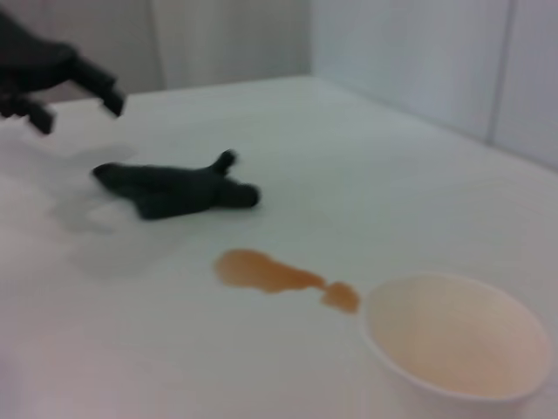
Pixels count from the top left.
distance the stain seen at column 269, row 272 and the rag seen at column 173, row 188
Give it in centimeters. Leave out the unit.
14.2
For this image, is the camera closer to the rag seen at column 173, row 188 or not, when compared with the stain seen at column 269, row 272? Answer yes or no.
No.
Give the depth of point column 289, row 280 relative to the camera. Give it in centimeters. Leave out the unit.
39.0
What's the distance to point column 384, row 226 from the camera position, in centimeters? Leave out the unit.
47.2
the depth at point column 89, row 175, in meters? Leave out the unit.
0.563
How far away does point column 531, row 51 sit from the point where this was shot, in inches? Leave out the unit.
23.5
